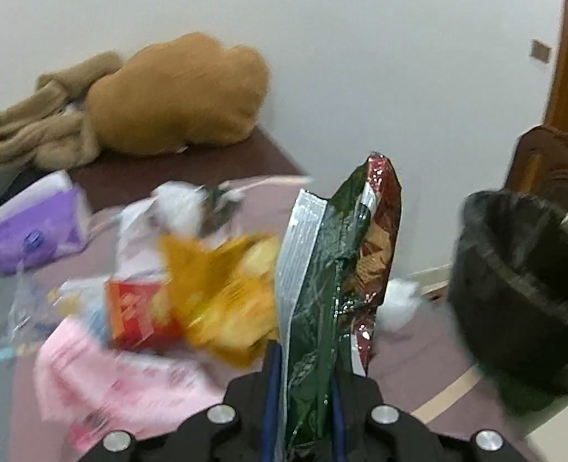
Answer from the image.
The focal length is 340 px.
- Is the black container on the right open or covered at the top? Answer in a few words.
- Open at the top
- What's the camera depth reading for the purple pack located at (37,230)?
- 34.1cm.
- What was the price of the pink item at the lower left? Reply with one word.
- Unknown
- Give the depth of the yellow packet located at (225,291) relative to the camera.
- 25.6cm.
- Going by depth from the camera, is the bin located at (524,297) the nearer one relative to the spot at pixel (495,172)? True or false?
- True.
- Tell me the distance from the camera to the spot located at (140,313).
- 23.9cm.
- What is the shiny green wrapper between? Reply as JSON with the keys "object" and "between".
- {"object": "shiny green wrapper", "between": "your gripper fingers"}
